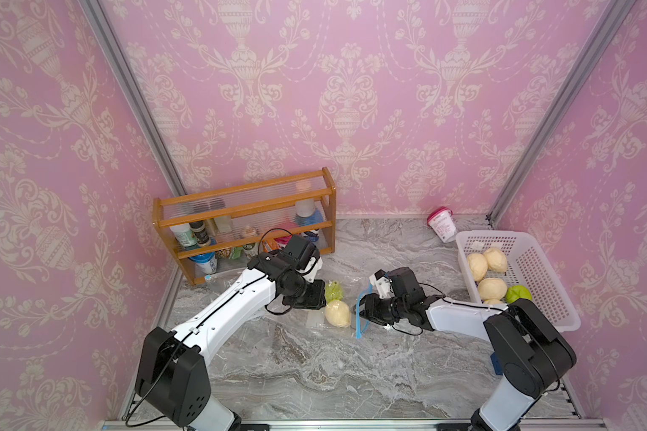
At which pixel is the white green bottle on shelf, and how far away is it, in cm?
(183, 233), 90.4 cm
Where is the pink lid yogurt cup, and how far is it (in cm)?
(440, 218), 113.4 cm
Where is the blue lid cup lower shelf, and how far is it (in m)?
(207, 262), 0.978 m
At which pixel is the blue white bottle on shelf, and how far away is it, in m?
(307, 214), 1.018 m
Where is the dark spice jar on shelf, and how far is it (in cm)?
(198, 226), 88.3 cm
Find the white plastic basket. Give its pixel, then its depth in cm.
(527, 266), 102.9 cm
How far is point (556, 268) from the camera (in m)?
0.937
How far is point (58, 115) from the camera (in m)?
0.652
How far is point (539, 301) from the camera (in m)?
0.964
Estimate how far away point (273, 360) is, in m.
0.880
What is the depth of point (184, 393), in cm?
42.1
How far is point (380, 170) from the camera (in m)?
1.086
